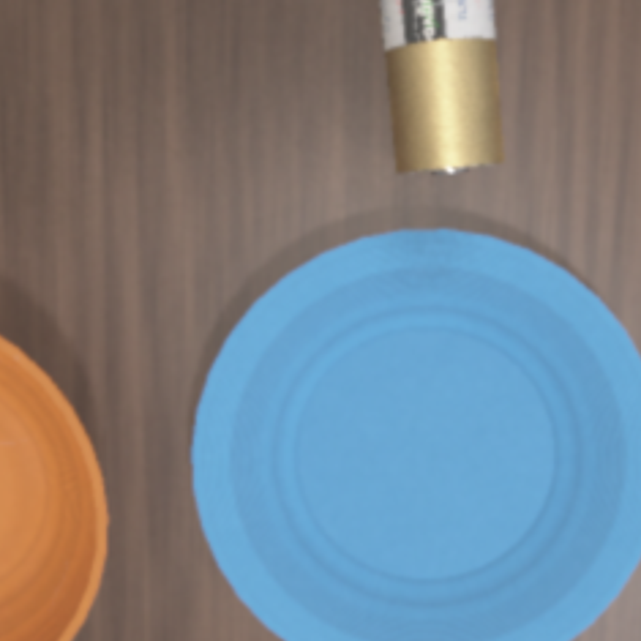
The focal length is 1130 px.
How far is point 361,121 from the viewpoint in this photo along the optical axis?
36.0cm

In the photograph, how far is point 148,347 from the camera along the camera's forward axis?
37.3cm

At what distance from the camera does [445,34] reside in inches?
12.72

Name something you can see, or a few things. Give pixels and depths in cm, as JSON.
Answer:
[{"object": "battery", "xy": [440, 58], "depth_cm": 32.4}, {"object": "plate", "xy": [429, 459], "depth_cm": 36.8}]

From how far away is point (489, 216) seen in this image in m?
0.361

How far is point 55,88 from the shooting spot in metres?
0.365

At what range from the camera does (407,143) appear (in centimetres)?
33.3

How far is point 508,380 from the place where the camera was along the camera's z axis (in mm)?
363
